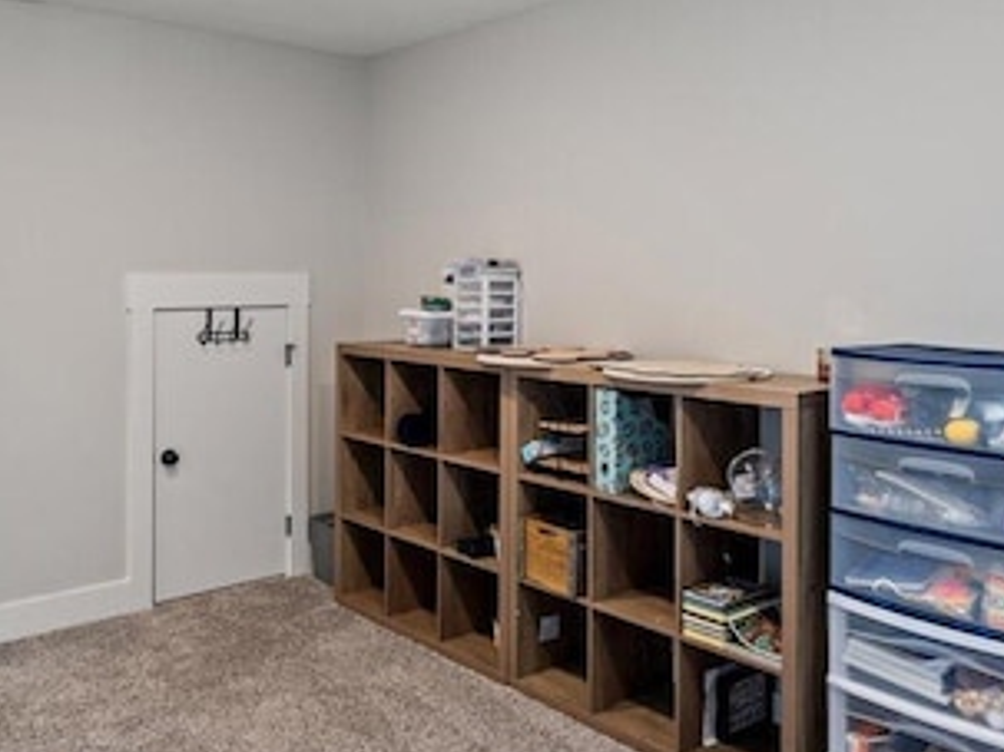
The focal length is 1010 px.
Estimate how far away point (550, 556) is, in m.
3.100
